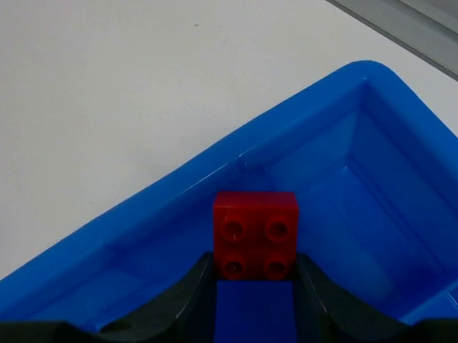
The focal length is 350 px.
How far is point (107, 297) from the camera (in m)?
0.166
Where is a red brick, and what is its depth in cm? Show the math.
Position in the image: (255, 235)
Endpoints: (254, 278), (256, 191)
Size in pixels = √((256 − 254)² + (278 − 191)²) = 87 px
Actual size ≈ 3.4 cm
Distance from the camera = focal length × actual size / size in pixels = 350 × 3.4 / 87 = 13.7 cm
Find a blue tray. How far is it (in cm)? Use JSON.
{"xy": [264, 136], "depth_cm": 13.4}
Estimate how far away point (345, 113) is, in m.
0.150
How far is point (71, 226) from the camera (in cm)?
22.5
